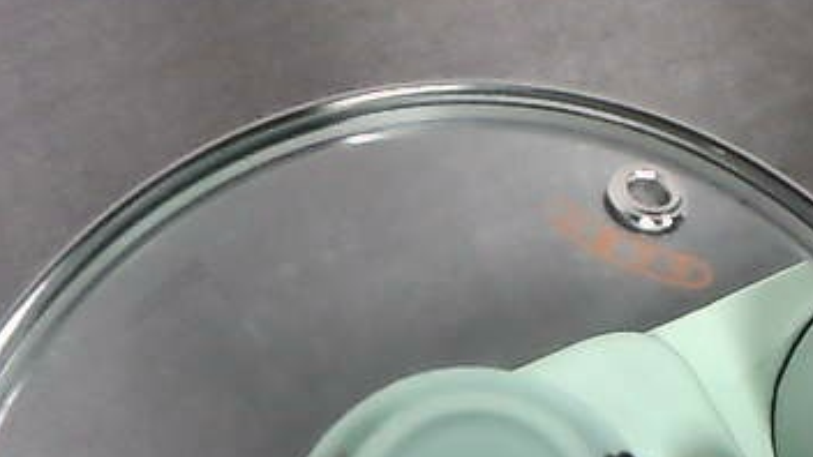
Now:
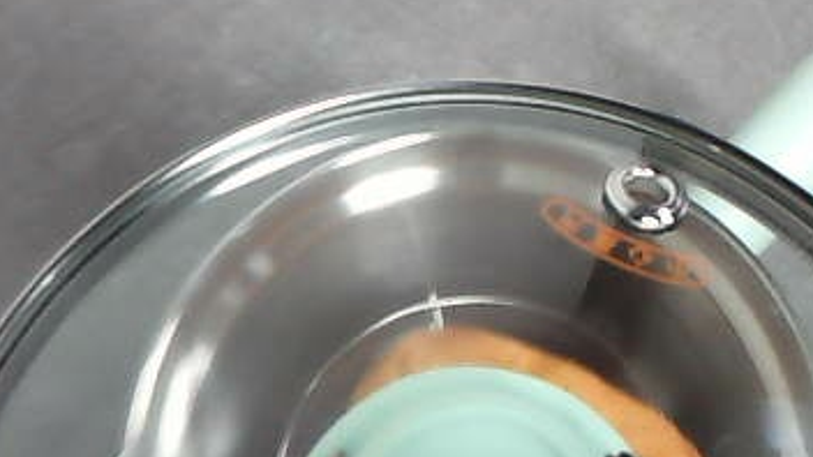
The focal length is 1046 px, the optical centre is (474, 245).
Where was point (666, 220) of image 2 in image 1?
moved
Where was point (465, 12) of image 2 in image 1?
out of view
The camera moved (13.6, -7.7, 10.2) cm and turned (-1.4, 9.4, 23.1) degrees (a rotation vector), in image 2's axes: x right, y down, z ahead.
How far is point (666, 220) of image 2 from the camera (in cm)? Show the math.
Same point in image 1: it moved, so can't triangulate
Estimated depth ≈ 18.3 cm
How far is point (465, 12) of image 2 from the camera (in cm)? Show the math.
Same point in image 1: out of view, so can't triangulate
Estimated depth ≈ 45.1 cm
